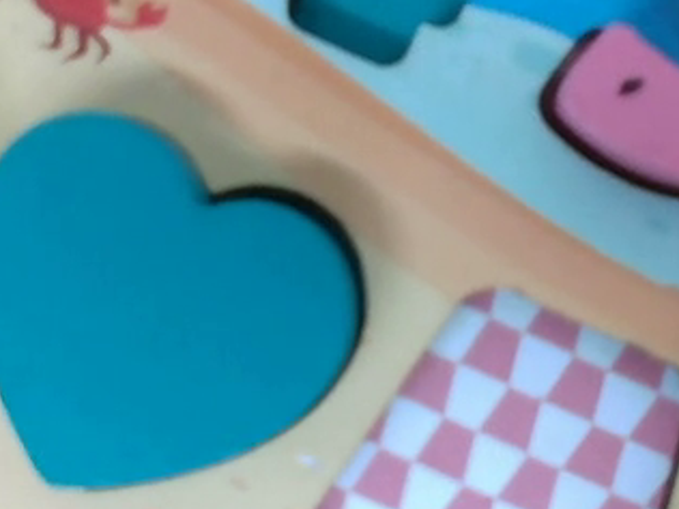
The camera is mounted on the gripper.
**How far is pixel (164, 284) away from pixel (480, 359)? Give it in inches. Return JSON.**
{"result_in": 1.0}

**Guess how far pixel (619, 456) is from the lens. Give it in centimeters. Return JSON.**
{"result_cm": 10.2}

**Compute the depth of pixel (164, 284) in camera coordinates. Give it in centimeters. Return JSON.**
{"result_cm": 9.5}

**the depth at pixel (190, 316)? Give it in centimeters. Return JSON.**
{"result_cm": 9.5}

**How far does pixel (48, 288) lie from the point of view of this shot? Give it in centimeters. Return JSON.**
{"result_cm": 9.5}

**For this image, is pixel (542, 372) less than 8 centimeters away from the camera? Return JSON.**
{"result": false}

